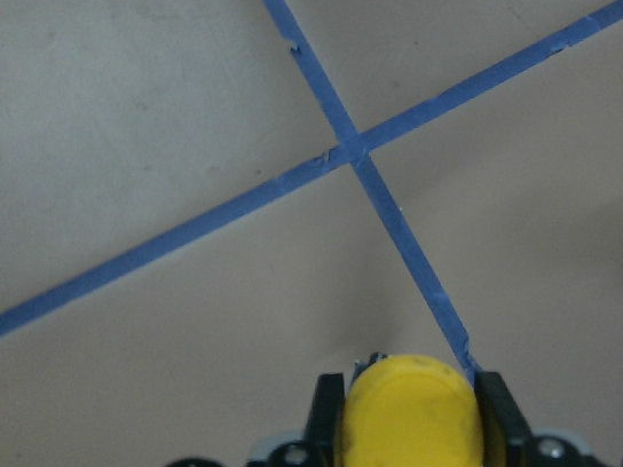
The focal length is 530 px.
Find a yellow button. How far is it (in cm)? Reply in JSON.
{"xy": [413, 437], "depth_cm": 13.9}
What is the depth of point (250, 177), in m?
0.255
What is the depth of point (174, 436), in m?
0.241
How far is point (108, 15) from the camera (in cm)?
26.4
